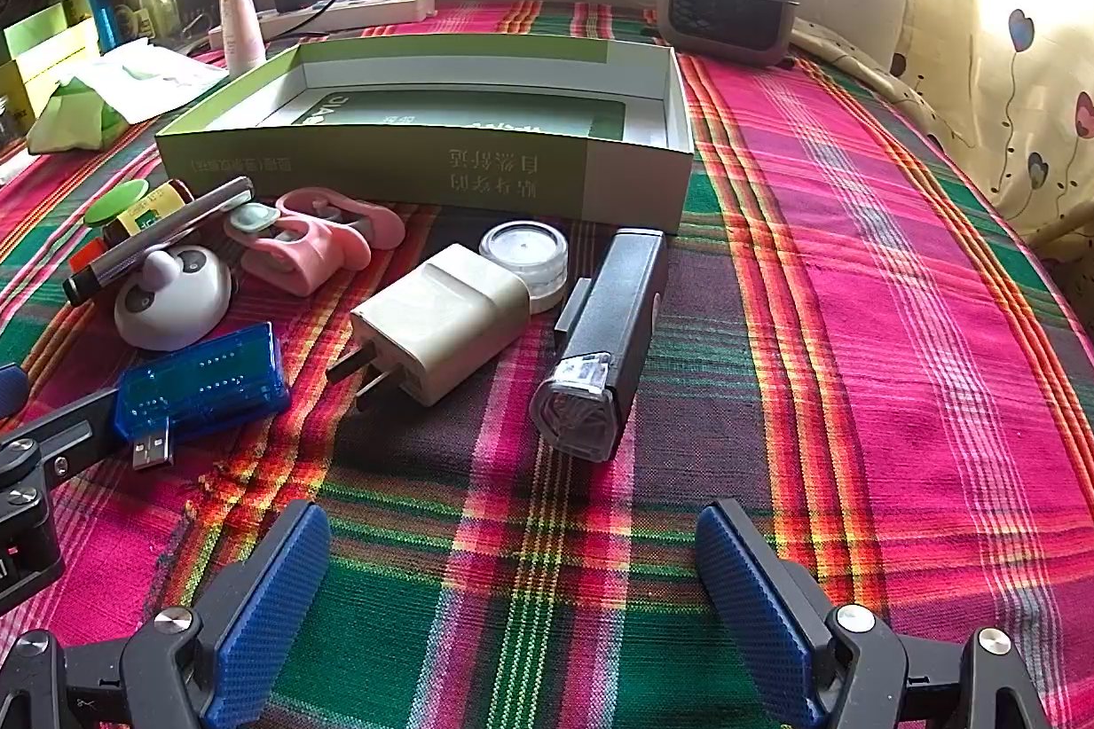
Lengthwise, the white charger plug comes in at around 5 centimeters.
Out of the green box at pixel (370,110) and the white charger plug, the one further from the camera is the green box.
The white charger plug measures 3 centimeters across.
